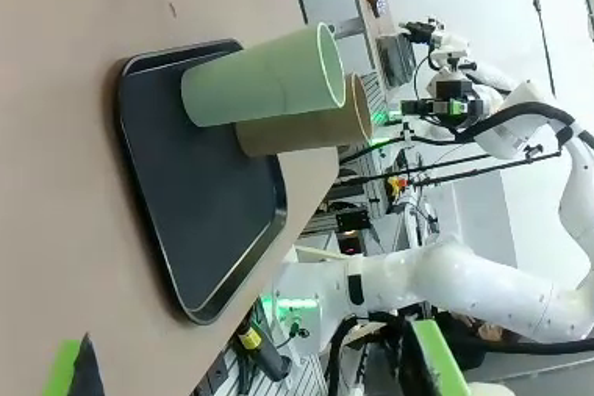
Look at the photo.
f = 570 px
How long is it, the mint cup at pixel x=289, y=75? 0.17 meters
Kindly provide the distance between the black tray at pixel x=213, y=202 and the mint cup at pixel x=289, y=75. 0.17 meters
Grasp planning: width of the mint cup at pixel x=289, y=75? 0.07 meters
